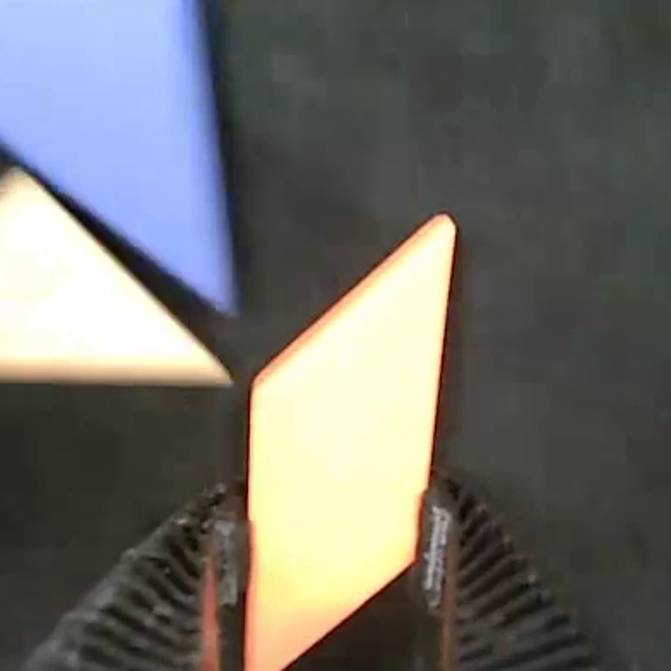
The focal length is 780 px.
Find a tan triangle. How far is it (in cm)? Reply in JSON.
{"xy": [19, 315], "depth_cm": 11.2}
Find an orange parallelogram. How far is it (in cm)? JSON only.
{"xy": [344, 411], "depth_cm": 11.4}
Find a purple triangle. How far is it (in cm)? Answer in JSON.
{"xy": [89, 122], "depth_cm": 10.1}
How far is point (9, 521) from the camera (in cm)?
12.3
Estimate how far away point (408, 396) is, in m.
0.115
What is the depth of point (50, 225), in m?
0.107
